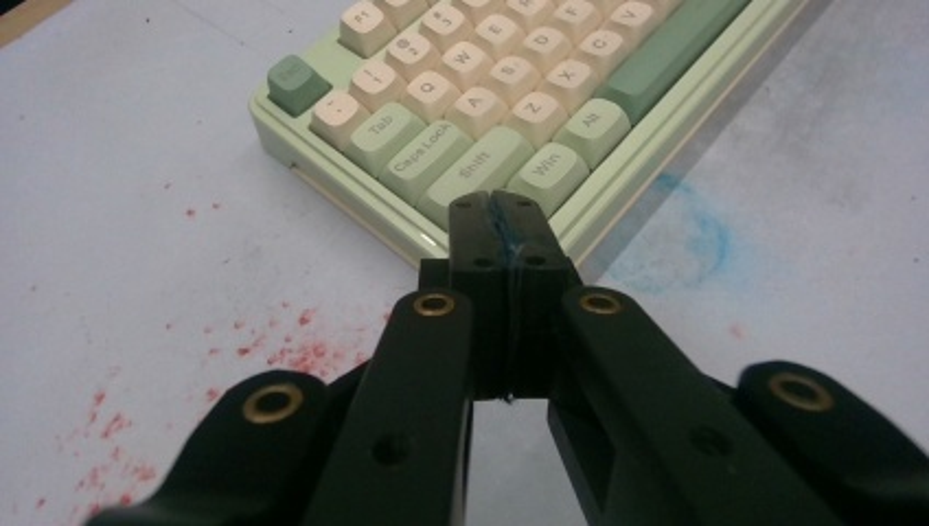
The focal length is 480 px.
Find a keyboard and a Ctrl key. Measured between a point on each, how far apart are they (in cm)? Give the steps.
Keyboard: at (540, 99), depth ≈ 16.4 cm
Ctrl key: at (299, 86), depth ≈ 17.8 cm
Difference across the image ≈ 8.9 cm
Depth difference = 17.8 - 16.4 = 1.4 cm
Distance = sqrt(difference across the image^2 + depth difference^2) = sqrt(8.9^2 + 1.4^2) = 9.0 cm
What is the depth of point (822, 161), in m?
0.168
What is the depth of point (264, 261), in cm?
18.8
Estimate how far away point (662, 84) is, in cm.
16.6
